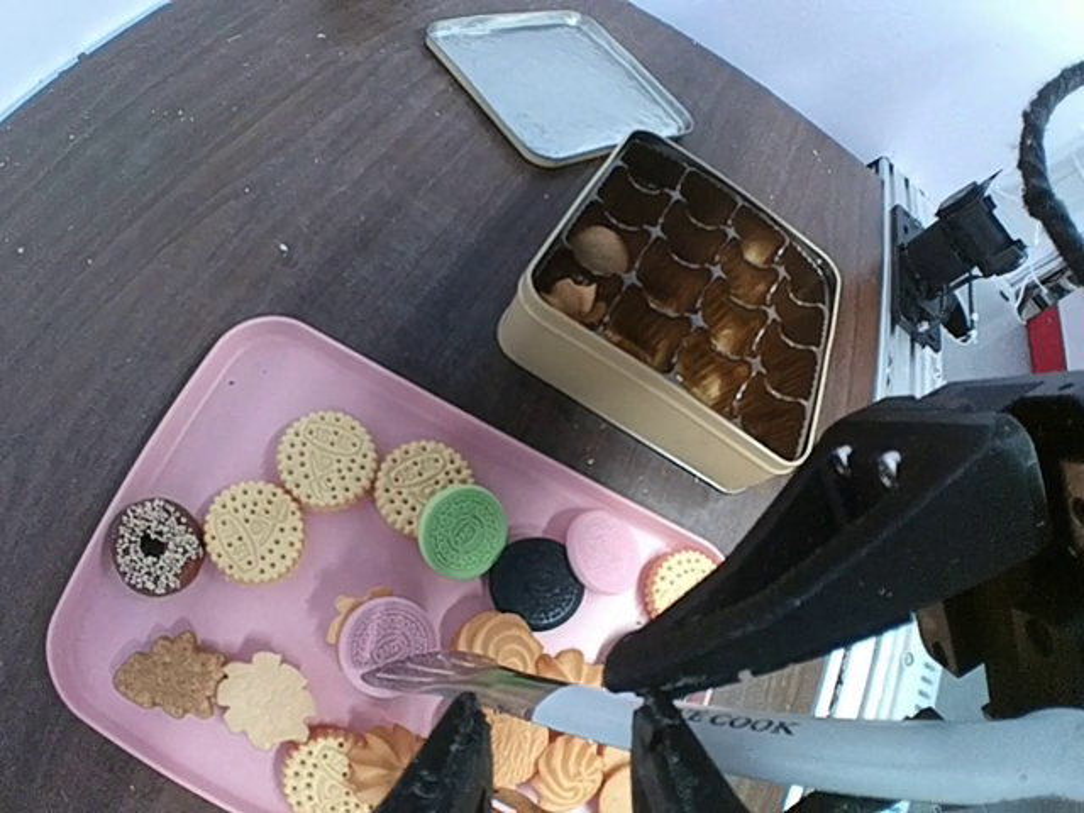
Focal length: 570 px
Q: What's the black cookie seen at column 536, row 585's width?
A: 4.4 cm
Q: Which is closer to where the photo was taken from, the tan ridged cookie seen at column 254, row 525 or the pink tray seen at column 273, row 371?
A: The tan ridged cookie
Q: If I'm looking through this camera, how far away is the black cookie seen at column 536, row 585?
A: 26.1 cm
